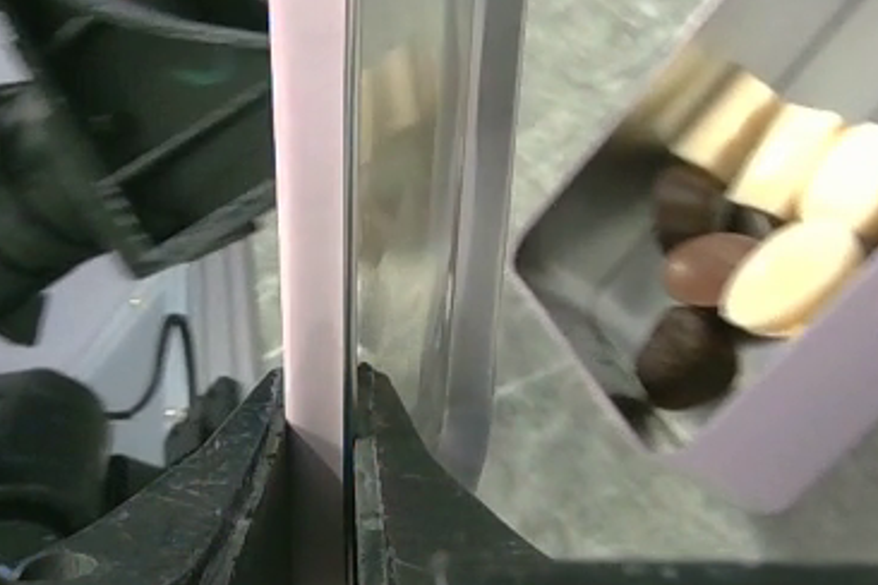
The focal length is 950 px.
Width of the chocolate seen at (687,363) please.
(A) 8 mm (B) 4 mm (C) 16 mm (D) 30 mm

D

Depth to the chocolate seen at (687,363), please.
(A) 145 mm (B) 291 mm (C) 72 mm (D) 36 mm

B

